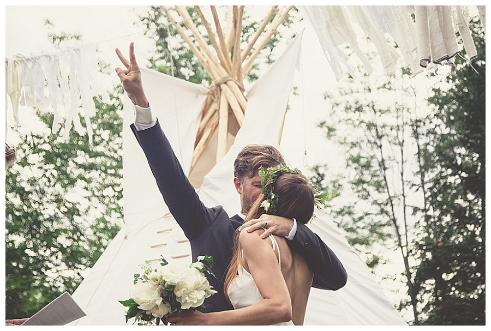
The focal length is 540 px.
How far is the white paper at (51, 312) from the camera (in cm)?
180.6
